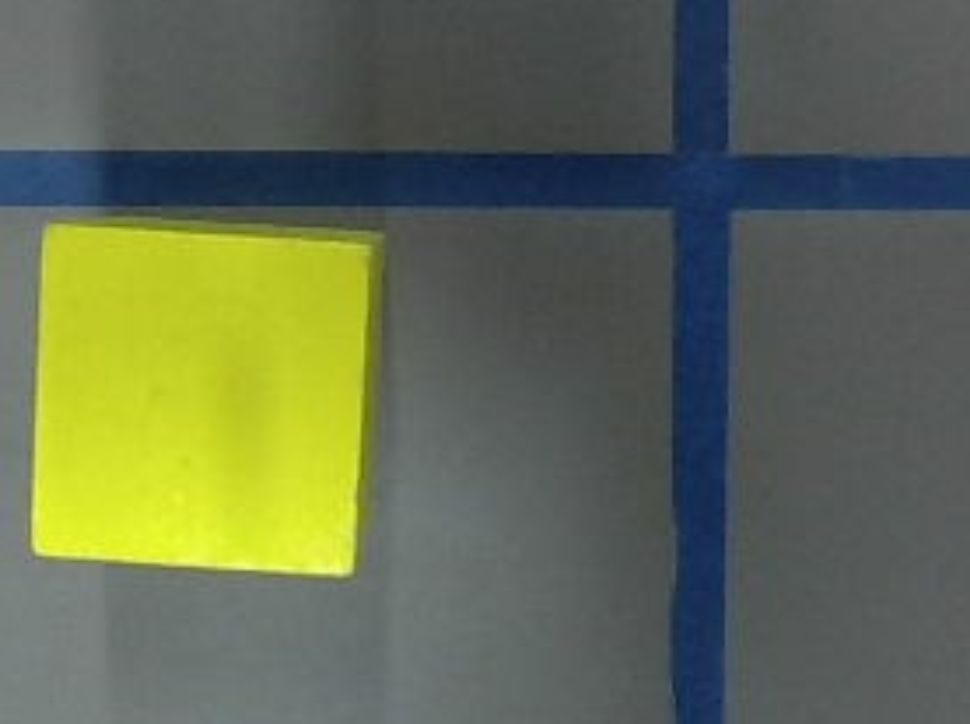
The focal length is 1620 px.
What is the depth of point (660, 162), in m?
0.29
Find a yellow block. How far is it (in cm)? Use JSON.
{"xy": [204, 348], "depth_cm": 24.4}
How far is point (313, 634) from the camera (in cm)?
29.7
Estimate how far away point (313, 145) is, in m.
0.29
